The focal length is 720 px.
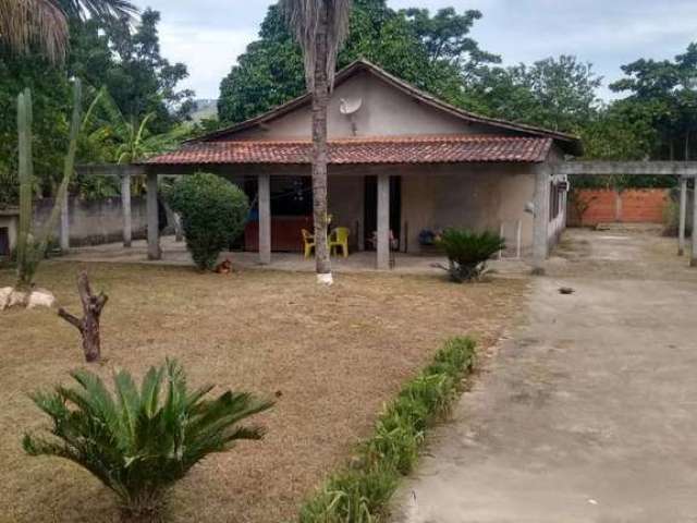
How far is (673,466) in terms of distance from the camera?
205 inches

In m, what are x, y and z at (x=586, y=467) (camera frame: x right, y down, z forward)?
(1.71, 1.48, 5.20)

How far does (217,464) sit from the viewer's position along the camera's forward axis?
517cm

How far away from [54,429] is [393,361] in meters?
4.75

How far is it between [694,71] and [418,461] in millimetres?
38585

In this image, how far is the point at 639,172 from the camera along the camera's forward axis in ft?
53.1

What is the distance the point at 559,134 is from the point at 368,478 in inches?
605

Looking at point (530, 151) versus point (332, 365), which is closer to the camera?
point (332, 365)

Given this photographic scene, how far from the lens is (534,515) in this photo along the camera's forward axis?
14.5ft

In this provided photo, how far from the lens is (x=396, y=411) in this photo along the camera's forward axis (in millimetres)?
5898

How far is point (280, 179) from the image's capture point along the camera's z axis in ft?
68.6

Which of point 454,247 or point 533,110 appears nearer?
point 454,247

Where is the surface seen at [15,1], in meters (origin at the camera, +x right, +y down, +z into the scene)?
(-5.53, -4.32, 12.01)

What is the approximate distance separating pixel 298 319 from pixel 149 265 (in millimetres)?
8206

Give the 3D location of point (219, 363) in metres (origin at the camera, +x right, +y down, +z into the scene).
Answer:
(-1.43, 1.13, 7.98)

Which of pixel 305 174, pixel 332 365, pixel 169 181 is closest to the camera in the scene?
pixel 332 365

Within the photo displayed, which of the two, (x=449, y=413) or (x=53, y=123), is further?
(x=53, y=123)

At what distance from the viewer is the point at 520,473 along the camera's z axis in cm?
509

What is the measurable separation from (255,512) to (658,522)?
2.43 meters

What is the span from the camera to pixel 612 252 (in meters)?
21.8

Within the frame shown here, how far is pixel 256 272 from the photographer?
1627 cm

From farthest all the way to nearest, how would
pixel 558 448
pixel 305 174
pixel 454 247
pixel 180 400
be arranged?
pixel 305 174, pixel 454 247, pixel 558 448, pixel 180 400

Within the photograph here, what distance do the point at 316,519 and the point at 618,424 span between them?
3.32m
